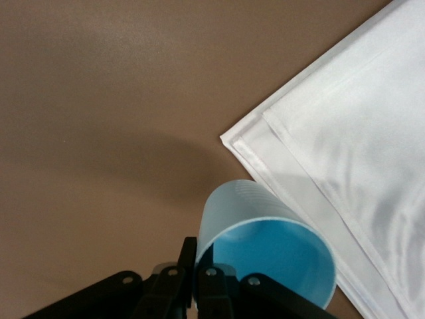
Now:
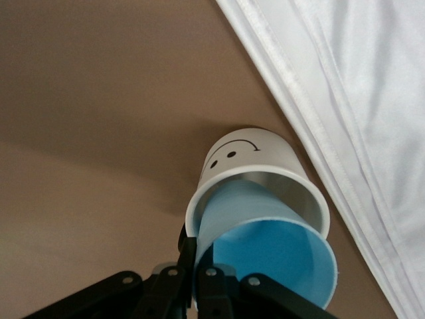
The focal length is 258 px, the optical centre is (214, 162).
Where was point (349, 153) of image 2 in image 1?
out of view
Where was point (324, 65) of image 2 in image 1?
[387, 285]
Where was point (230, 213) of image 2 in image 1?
moved
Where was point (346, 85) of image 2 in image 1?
[404, 294]
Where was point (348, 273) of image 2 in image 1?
out of view
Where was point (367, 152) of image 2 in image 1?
out of view
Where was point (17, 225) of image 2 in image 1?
out of view
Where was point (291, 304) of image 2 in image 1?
on the gripper
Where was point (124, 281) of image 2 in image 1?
on the gripper
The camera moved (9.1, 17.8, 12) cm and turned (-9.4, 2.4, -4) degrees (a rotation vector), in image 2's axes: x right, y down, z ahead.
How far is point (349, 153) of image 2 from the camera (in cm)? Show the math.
Same point in image 1: out of view, so can't triangulate
Depth ≈ 23.2 cm
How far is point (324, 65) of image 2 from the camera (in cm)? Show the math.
Same point in image 1: (387, 285)
Lens distortion: small
Without the rotation = (387, 285) rotated by (9.4, -2.4, 4) degrees = (355, 244)
Disparity in y = 244 - 65 = 179 px
Pixels from centre = 244 - 162 = 82 px
Depth = (focal length * move down - pixels from centre * move ahead) / disparity = (258 * 17.8 - 82 * 12) / 179 = (4592.4 - 984) / 179 = 3608.4 / 179 = 20.2 cm
